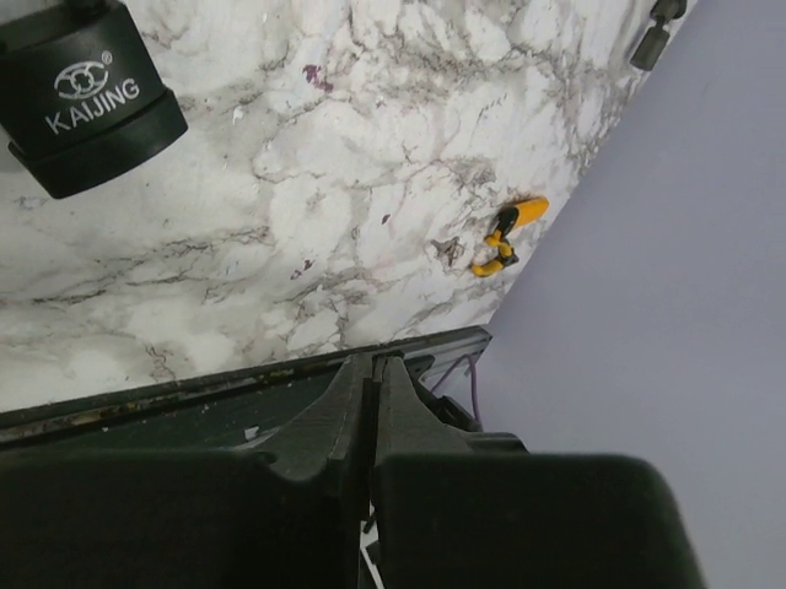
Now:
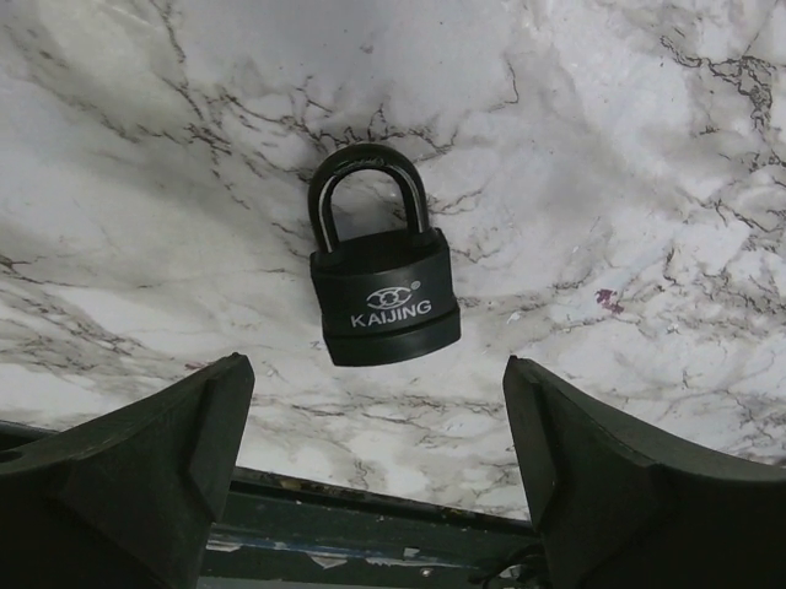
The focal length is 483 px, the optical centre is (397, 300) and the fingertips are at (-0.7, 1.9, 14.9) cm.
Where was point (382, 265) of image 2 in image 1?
[52, 35]
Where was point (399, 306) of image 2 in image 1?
[100, 90]
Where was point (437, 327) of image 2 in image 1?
[157, 111]
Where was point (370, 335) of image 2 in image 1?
[83, 140]
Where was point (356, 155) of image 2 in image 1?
out of view
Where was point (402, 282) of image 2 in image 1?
[89, 54]
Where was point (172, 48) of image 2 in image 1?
out of view
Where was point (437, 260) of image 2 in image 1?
[119, 20]
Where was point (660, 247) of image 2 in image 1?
[338, 7]
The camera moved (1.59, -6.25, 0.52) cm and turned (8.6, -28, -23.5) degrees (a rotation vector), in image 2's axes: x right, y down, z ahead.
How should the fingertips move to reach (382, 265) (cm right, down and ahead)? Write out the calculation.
In image 1: (52, 35)
Lens distortion: small
With the camera's turn undone = (52, 35) rotated by (-8.6, 28, 23.5) degrees = (428, 102)
Disparity in y = 102 − 265 = -163 px
Pixels from centre = 102 − 300 = -198 px
Depth = (focal length × move down − pixels from centre × move ahead) ÷ disparity = (483 × (-6.25) − (-198) × 0.52) ÷ (-163) = (-3018.75 − (-102.96)) ÷ (-163) = -2915.79 ÷ (-163) = 17.9 cm
Right of the camera = (x − centre x) × depth ÷ focal length = (382 − 397) × 17.9 ÷ 483 = -0.6 cm
Down from the camera = (y − centre y) × depth ÷ focal length = (265 − 300) × 17.9 ÷ 483 = -1.3 cm
From the fingertips = (right, down, depth) − fingertips = (-0.6, -1.3, 17.9) − (-0.7, 1.9, 14.9) = (0.1, -3.2, 3.0) cm
Between the fingers? no
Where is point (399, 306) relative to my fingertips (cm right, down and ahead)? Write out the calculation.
In image 1: (100, 90)
Lens distortion: small
With the camera's turn undone = (100, 90) rotated by (-8.6, 28, 23.5) degrees = (442, 149)
Disparity in y = 149 − 306 = -157 px
Pixels from centre = 149 − 300 = -151 px
Depth = (focal length × move down − pixels from centre × move ahead) ÷ disparity = (483 × (-6.25) − (-151) × 0.52) ÷ (-157) = (-3018.75 − (-78.52)) ÷ (-157) = -2940.23 ÷ (-157) = 18.7 cm
Right of the camera = (x − centre x) × depth ÷ focal length = (399 − 397) × 18.7 ÷ 483 = 0.1 cm
Down from the camera = (y − centre y) × depth ÷ focal length = (306 − 300) × 18.7 ÷ 483 = 0.2 cm
From the fingertips = (right, down, depth) − fingertips = (0.1, 0.2, 18.7) − (-0.7, 1.9, 14.9) = (0.8, -1.7, 3.8) cm
Between the fingers? no
